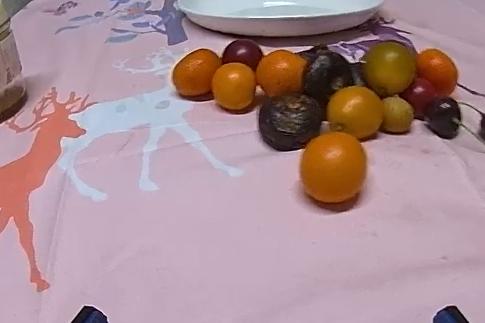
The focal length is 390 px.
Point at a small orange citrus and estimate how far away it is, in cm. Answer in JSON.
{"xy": [232, 80], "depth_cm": 27.8}
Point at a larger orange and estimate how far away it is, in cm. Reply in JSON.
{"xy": [438, 69], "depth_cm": 27.3}
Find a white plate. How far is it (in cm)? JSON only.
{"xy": [264, 2], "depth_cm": 48.7}
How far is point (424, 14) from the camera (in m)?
0.456
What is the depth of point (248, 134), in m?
0.266
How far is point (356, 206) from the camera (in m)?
0.212
